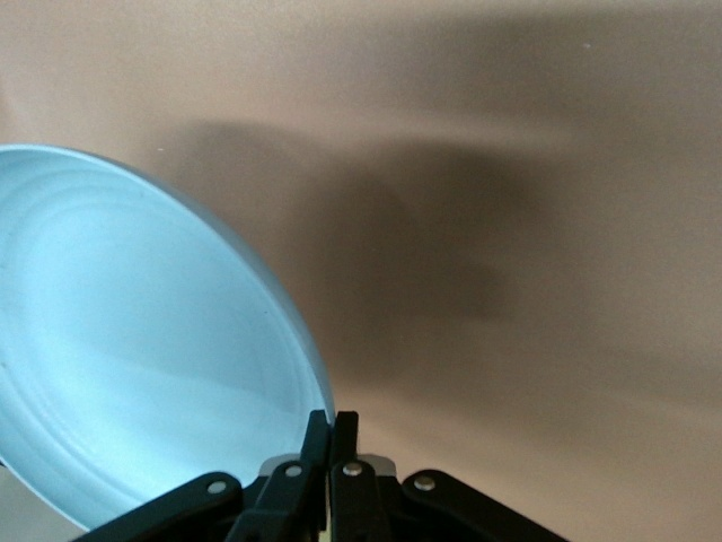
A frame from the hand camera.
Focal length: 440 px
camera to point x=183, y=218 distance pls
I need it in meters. Point x=183, y=218 sits about 0.163 m away.
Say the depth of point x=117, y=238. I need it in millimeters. Estimated at 177 mm.
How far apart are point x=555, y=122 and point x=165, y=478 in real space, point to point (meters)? Just about 0.246 m.
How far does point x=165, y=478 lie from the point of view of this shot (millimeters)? The depth is 222 mm.
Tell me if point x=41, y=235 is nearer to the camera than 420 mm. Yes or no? yes
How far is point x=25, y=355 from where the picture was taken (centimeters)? Close to 21.5 cm.
